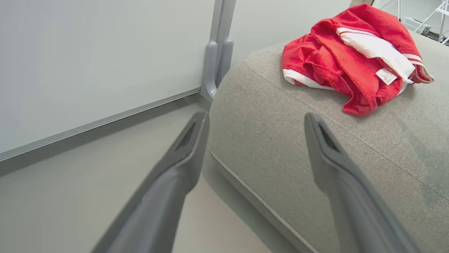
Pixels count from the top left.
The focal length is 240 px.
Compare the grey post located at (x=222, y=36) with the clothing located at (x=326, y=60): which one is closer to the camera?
The clothing.
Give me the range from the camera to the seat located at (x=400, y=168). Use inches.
12.5 inches.
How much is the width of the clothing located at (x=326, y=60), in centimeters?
18.6 centimeters.
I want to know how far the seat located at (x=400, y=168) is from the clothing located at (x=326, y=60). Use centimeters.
18.3 centimeters.
